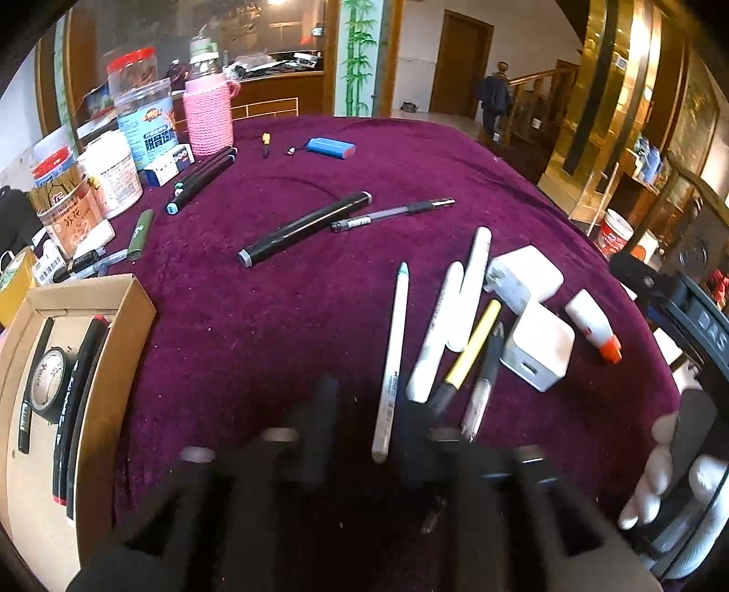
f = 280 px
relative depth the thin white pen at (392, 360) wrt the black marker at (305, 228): -7.1 cm
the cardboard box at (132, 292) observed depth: 13.4 cm
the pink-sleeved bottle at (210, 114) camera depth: 31.2 cm
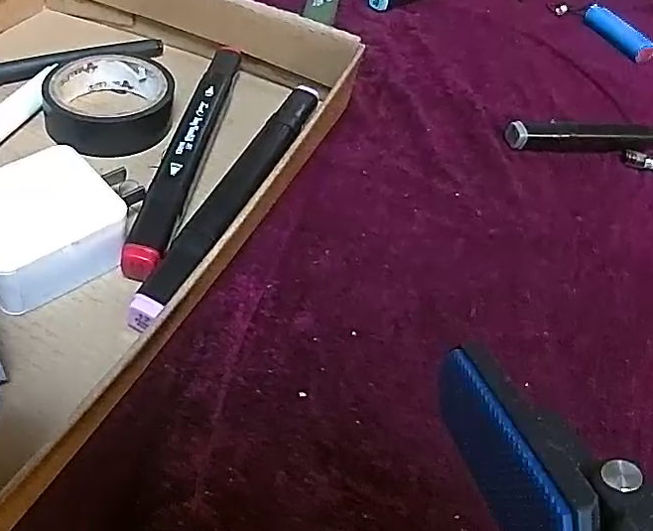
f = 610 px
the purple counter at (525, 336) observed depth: 23.1 cm
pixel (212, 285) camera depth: 21.2 cm
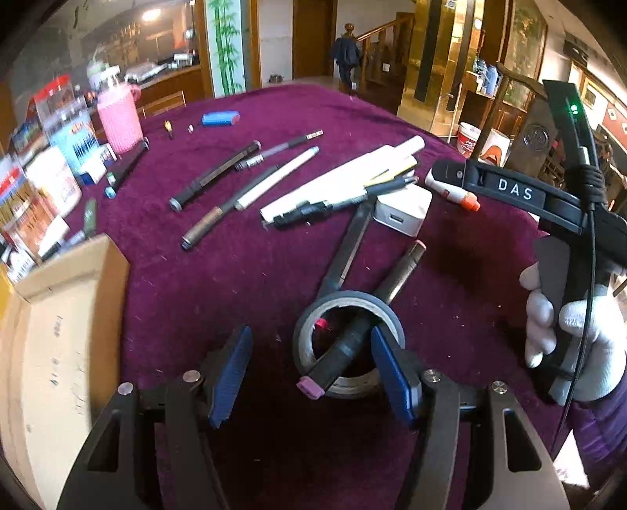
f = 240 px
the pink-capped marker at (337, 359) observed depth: 11.5 cm
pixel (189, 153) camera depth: 30.3 cm
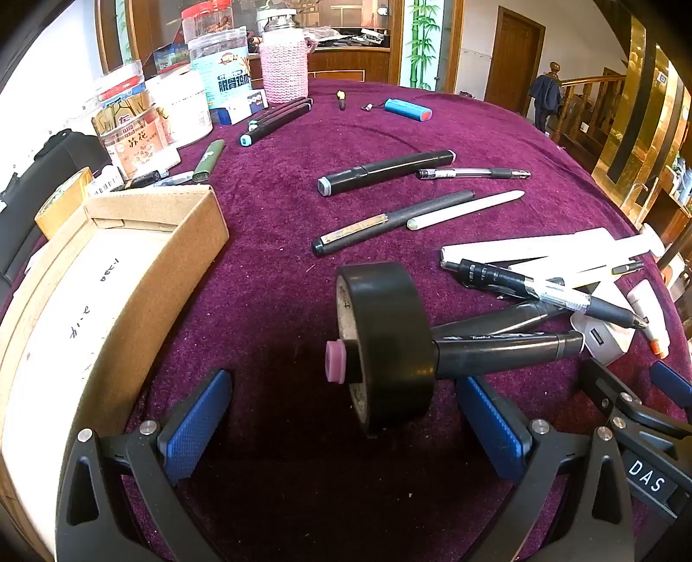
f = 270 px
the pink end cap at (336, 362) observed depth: 8.3 cm
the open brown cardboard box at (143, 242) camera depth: 15.7 cm
